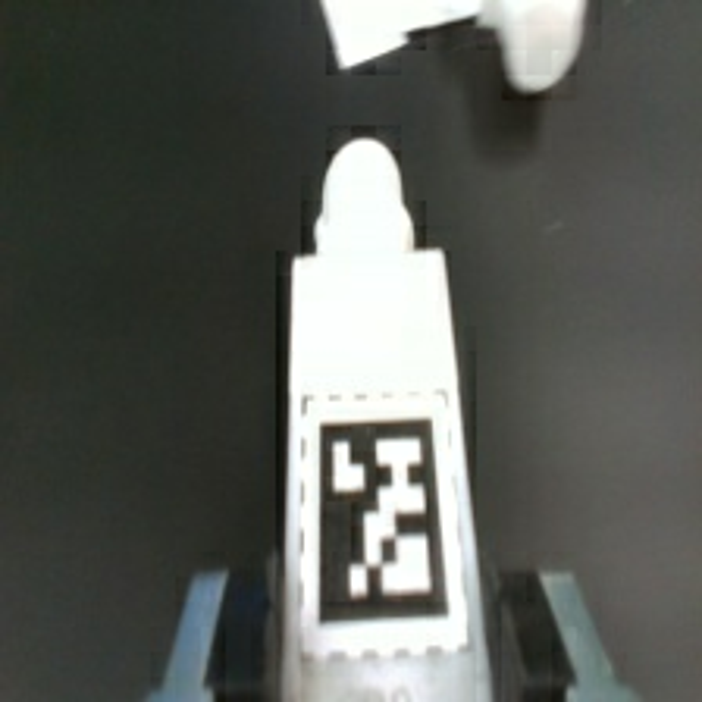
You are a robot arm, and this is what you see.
Relative to the camera, pixel (186, 173) sits at a depth of 16.1 centimetres.
The camera is separated from pixel (48, 474) by 12.6 centimetres.
A string stretched from pixel (48, 474) to pixel (581, 76) would measure 18.0 centimetres.
Pixel (186, 173) lies at a distance from pixel (424, 70) of about 8.5 centimetres.
Measured in 3D, the distance from pixel (98, 145) to pixel (7, 390) is 5.5 centimetres.
